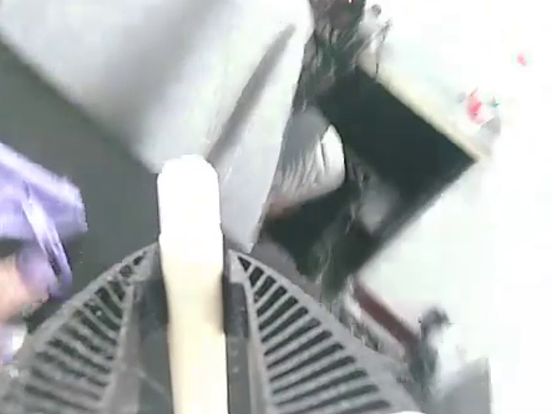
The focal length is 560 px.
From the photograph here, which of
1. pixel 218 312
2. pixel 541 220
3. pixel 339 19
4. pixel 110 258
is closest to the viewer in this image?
pixel 218 312

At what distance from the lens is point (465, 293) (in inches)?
57.88

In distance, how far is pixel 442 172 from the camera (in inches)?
56.79

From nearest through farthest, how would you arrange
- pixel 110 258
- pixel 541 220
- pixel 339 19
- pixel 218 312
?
pixel 218 312, pixel 110 258, pixel 339 19, pixel 541 220

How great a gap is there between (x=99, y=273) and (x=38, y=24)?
26.3 cm

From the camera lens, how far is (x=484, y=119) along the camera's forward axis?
1476 mm

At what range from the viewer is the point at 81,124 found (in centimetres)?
49.7

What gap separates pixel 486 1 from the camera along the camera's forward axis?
4.572ft

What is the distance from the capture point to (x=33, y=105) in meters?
0.478

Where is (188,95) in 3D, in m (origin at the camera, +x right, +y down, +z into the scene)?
(-0.079, -0.101, 0.503)

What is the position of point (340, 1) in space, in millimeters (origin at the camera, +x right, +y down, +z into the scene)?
(109, -345, 946)

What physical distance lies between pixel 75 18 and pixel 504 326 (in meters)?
1.126

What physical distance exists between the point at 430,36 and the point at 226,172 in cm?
110.2

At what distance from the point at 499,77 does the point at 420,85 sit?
193 mm

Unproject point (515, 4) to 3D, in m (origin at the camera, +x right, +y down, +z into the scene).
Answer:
(0.568, -0.484, 1.373)

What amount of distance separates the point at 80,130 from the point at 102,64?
0.068m

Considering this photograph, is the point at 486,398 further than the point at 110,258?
Yes

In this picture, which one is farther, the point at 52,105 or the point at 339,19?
the point at 339,19

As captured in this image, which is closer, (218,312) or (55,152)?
(218,312)

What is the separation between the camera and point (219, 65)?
1.613 feet

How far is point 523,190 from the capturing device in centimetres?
142.0

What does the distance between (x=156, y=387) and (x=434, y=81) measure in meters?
1.306

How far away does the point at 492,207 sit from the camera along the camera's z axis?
147.8cm
